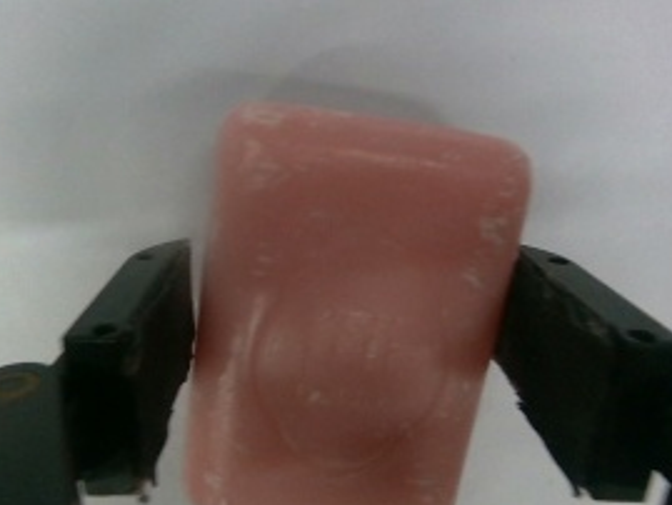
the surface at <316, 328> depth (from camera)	0.079 m
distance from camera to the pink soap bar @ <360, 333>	0.080 m
